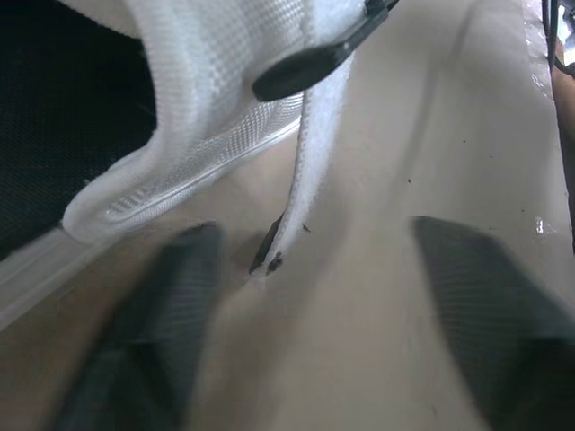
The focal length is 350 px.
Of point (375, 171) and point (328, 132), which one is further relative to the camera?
point (375, 171)

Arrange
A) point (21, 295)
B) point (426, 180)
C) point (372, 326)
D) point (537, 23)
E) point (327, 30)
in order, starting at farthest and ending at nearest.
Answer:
point (537, 23)
point (426, 180)
point (372, 326)
point (21, 295)
point (327, 30)

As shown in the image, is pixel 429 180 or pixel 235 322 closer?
pixel 235 322

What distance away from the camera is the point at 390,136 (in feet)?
0.56

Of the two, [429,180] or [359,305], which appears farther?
[429,180]

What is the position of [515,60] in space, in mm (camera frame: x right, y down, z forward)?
(176, -122, 277)

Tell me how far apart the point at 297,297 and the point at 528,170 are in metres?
0.18

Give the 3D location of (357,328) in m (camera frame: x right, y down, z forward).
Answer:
(0.022, 0.037, 0.118)

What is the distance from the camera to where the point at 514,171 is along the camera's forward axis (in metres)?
0.21

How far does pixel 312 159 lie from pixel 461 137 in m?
0.14

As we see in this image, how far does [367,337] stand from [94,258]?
0.09 metres

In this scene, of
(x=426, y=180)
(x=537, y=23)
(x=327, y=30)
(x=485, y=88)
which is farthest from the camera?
(x=537, y=23)

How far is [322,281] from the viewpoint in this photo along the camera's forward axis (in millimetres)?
122

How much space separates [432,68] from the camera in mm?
214

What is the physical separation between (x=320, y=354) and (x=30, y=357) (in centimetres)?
7.7

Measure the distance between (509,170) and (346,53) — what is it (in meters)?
0.18

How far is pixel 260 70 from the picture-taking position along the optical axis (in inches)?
2.53

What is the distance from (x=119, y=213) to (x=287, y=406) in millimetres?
70

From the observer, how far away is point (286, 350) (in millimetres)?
107

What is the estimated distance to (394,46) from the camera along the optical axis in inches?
8.09

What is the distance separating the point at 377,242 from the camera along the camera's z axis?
0.460ft

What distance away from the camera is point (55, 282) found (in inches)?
3.66

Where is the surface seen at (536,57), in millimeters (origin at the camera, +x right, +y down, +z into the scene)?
(209, -135, 300)
